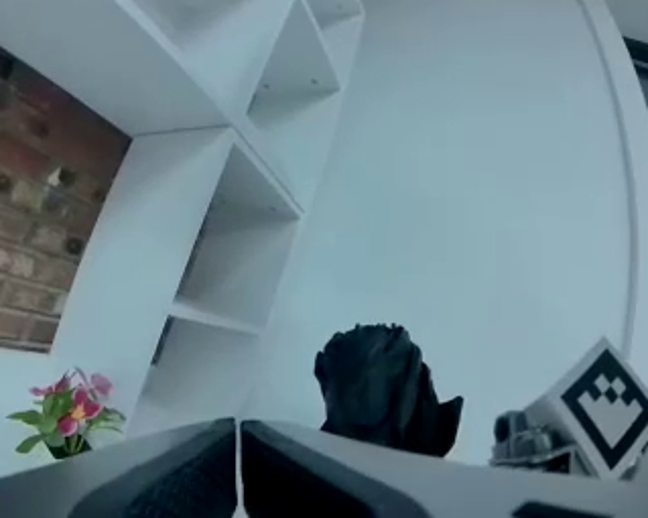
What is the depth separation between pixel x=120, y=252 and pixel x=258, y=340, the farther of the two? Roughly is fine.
around 21 centimetres
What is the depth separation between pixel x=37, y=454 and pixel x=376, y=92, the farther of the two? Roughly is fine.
around 72 centimetres
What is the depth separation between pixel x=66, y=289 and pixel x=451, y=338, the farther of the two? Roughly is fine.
around 20 centimetres
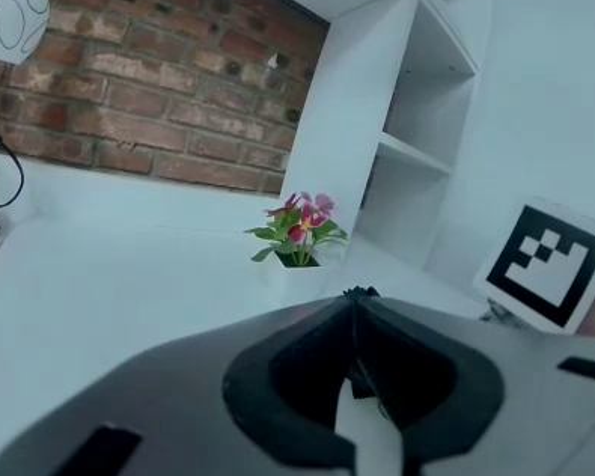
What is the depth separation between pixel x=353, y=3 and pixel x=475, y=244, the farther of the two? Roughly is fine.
around 23 centimetres
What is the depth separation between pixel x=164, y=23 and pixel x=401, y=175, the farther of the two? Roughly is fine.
around 23 centimetres
